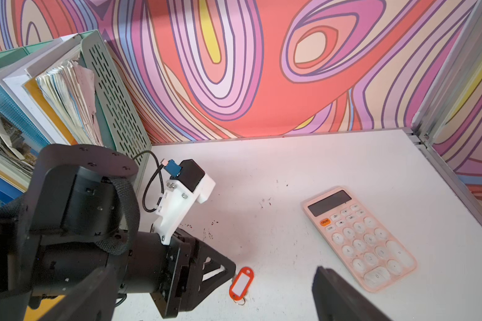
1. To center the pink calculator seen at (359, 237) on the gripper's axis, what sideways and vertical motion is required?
0.217 metres right and 0.152 metres down
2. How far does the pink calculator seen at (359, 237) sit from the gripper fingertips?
0.319 metres
